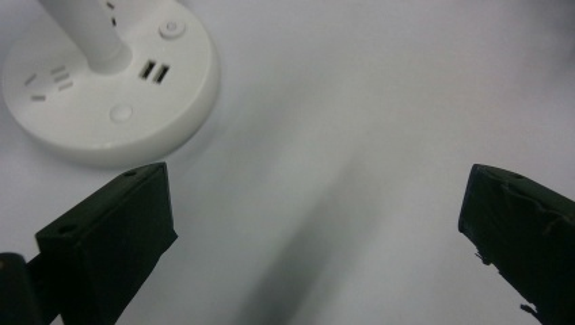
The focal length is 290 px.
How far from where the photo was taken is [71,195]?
164mm

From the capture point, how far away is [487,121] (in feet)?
0.666

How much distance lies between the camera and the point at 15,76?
0.521 ft

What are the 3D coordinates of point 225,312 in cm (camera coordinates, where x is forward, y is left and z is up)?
(14.7, 3.0, -7.6)

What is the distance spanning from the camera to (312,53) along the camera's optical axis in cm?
21.5

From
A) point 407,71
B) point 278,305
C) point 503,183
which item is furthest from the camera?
point 407,71

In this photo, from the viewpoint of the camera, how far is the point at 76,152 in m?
0.149

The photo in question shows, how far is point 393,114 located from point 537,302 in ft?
0.496

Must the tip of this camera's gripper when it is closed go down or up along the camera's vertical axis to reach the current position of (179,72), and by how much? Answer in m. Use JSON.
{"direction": "up", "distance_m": 0.058}

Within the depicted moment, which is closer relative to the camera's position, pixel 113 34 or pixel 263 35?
pixel 113 34

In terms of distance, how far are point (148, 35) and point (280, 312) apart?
0.173m

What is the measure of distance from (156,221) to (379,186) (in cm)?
13.5

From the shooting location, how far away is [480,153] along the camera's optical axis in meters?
0.193

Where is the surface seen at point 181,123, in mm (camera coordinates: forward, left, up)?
(163, 58, 21)

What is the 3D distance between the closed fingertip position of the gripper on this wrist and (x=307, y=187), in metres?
0.063

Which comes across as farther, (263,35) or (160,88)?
(263,35)

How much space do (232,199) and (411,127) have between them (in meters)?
0.126

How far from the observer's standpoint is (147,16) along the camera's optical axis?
179 mm

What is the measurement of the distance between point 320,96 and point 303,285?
0.120m

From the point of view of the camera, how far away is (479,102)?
209mm

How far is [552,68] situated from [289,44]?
0.673ft

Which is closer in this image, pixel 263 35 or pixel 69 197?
pixel 69 197

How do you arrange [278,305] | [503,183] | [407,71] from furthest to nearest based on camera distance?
[407,71] → [278,305] → [503,183]

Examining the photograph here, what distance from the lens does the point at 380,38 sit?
8.87 inches

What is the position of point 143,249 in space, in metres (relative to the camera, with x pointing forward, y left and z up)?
(0.075, 0.037, -0.023)

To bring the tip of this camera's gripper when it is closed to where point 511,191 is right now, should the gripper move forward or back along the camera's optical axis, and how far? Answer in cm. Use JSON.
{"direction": "back", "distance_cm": 4.3}

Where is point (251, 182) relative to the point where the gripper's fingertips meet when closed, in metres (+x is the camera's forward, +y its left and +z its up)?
(0.062, 0.031, -0.005)
